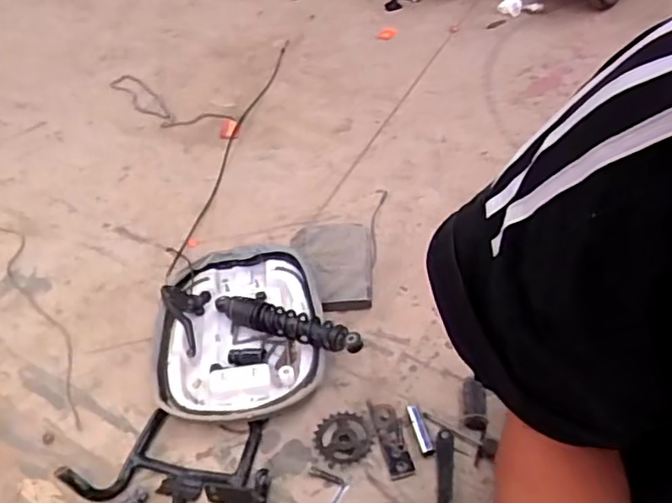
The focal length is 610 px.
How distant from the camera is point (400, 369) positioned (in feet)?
3.122

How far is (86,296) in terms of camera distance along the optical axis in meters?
1.118

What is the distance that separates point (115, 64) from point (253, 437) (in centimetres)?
134.8

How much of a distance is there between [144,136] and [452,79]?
0.808m

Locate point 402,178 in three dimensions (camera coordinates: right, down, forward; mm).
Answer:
(143, -158, 1317)

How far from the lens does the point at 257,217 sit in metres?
1.242

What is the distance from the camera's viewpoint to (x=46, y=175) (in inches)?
54.30

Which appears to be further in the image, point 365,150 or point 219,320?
point 365,150

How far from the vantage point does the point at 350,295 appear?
3.386ft

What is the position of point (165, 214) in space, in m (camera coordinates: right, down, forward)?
(-0.357, -0.077, 1.271)

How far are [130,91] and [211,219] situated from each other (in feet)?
2.159

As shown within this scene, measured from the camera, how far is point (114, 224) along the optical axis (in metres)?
1.256

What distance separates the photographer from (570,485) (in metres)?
0.364

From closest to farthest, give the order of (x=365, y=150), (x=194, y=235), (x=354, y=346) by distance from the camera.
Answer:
(x=354, y=346), (x=194, y=235), (x=365, y=150)

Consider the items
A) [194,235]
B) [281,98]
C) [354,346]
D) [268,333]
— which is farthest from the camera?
[281,98]

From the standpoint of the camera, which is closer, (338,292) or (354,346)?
(354,346)

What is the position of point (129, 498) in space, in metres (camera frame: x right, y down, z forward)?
(-0.268, 0.320, 0.789)

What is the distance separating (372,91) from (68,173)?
30.85 inches

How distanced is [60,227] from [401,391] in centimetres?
79.1

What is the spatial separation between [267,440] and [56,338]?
1.419 ft

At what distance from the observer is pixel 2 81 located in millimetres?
1761

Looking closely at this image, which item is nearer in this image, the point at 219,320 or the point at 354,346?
the point at 354,346

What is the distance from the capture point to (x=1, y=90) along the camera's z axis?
1.718m
